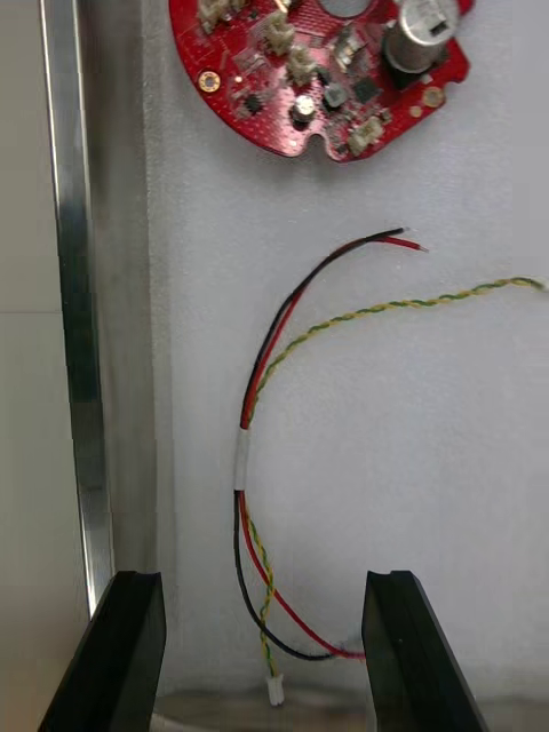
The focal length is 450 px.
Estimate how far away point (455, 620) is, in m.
0.174
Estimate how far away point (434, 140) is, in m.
0.146
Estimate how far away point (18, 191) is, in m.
0.168
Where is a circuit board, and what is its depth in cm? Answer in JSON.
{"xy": [279, 77], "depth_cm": 13.5}
